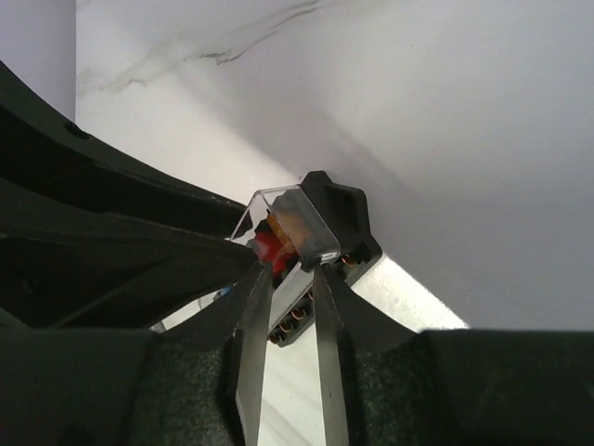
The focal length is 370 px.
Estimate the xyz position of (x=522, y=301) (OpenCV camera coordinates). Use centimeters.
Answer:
(7.4, 2.5, 12.0)

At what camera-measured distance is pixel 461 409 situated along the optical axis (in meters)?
0.030

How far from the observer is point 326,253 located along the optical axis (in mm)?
145

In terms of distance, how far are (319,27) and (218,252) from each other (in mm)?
115

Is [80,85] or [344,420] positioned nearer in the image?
[344,420]

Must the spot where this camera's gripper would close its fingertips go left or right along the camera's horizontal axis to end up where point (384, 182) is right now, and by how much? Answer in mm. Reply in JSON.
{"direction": "right", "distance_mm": 42}

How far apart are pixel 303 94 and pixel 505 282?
0.409ft

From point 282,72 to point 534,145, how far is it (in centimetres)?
12.8

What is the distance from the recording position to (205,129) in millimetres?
261

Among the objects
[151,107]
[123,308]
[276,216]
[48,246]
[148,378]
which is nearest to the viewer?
[148,378]

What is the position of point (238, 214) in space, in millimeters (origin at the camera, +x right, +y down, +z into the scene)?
(-30, -5, 177)

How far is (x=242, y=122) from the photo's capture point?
0.225m

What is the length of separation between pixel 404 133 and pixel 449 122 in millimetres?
19

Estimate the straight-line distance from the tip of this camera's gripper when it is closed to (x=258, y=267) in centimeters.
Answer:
1.9

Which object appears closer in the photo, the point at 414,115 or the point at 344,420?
the point at 344,420

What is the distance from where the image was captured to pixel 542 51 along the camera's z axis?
0.352ft

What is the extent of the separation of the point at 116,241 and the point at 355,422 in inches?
3.68

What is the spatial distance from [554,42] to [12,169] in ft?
0.613

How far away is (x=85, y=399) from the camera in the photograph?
0.030 metres

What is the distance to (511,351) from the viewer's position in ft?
0.108

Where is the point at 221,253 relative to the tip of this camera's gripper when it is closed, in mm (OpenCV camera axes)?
(-24, -7, -9)

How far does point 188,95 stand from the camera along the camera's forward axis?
273 mm

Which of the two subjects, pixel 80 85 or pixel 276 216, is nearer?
pixel 276 216

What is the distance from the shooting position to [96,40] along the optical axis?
427 millimetres

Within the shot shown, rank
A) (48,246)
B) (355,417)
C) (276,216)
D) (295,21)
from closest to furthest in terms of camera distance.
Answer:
(355,417) < (48,246) < (276,216) < (295,21)

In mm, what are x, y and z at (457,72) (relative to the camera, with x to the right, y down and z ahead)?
(55, -54, 126)

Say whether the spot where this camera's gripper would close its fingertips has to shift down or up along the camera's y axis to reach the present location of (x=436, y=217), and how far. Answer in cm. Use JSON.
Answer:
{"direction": "up", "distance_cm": 2.1}
